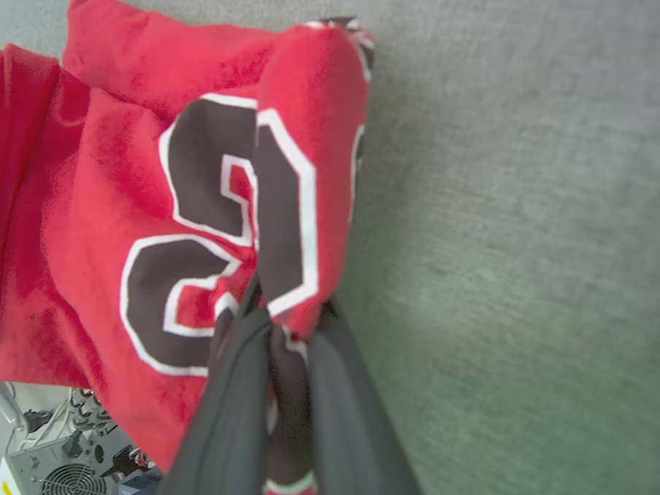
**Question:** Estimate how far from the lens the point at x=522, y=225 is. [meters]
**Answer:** The distance from the camera to the point at x=522, y=225 is 0.093 m.

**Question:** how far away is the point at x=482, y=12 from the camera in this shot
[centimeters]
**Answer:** The point at x=482, y=12 sits 9.9 cm from the camera.

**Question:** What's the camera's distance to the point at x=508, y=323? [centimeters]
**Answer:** Relative to the camera, the point at x=508, y=323 sits at a depth of 9.4 cm.

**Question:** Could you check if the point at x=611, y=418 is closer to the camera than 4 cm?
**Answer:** No

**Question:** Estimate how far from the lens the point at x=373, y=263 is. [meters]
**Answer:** From where the picture was taken, the point at x=373, y=263 is about 0.109 m away.

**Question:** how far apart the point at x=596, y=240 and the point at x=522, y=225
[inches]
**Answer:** As the crow flies, the point at x=596, y=240 to the point at x=522, y=225 is 0.6 in.

